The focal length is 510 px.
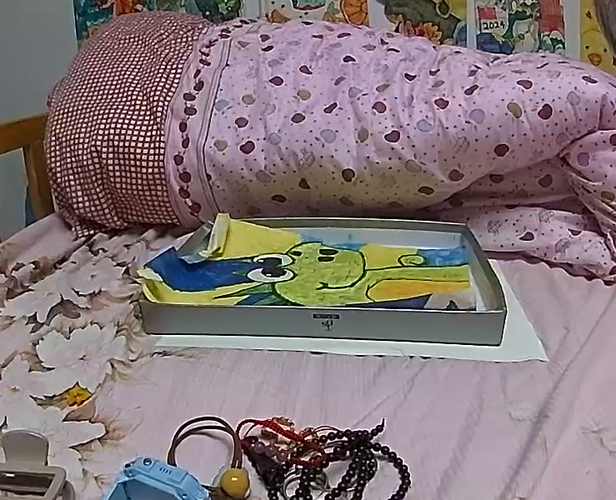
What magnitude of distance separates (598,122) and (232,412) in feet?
1.787

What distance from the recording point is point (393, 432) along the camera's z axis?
33.5 centimetres

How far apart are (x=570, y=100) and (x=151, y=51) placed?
61.8 cm

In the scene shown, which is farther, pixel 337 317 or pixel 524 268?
pixel 524 268

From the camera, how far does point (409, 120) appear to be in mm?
616

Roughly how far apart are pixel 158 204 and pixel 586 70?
626mm

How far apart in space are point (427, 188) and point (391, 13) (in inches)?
32.81

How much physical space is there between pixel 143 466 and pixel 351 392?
176mm

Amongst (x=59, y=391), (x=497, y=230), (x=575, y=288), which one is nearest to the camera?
(x=59, y=391)

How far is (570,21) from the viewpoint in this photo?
1.202 m

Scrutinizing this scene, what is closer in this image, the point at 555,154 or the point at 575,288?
the point at 575,288

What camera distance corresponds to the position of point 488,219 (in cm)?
67.5

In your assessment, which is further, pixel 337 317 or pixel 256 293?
pixel 256 293

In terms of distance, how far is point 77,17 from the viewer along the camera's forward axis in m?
1.305

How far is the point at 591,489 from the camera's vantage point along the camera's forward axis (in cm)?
26.0

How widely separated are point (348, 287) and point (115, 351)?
25.8 cm

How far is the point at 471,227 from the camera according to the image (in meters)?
0.682

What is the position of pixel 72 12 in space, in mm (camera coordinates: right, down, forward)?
(-653, -752, 1301)

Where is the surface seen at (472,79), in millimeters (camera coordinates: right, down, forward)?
(211, -230, 621)

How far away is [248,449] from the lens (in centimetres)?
31.6

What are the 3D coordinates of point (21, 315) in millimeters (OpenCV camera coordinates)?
(-326, 61, 519)

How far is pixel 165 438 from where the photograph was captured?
0.326m

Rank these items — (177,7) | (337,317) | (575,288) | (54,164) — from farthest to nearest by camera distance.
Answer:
(177,7) > (54,164) > (575,288) > (337,317)
